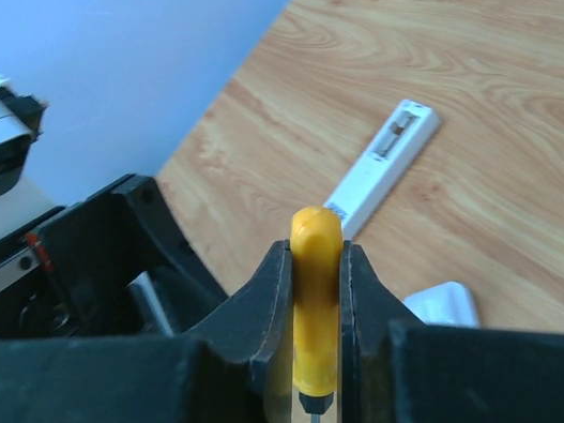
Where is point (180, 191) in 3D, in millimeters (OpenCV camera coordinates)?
(-136, -28, 632)

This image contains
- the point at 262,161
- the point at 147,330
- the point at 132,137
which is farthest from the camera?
the point at 132,137

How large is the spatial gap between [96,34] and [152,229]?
0.498 metres

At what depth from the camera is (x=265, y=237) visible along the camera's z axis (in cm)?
47.7

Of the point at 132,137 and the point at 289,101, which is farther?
the point at 132,137

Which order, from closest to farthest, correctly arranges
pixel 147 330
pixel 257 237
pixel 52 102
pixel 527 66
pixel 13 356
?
pixel 13 356
pixel 147 330
pixel 527 66
pixel 257 237
pixel 52 102

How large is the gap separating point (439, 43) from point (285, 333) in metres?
0.412

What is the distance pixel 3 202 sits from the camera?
0.210m

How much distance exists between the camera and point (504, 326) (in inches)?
11.25

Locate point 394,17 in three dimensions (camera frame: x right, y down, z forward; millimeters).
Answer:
(124, -213, 490)

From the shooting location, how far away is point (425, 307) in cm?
30.5

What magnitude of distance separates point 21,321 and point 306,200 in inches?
11.56

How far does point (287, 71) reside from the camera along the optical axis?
58.6 cm

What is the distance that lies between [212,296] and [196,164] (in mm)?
426

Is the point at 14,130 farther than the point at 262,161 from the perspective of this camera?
No

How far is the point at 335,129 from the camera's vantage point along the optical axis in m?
0.476

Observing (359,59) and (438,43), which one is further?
(359,59)

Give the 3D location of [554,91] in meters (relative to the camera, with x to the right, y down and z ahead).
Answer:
(0.206, -0.090, 0.328)

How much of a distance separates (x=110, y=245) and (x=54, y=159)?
0.523 m

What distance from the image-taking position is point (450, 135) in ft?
1.230

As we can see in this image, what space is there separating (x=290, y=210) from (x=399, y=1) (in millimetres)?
263

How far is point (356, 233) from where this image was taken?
0.397 meters

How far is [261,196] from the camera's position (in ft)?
1.669
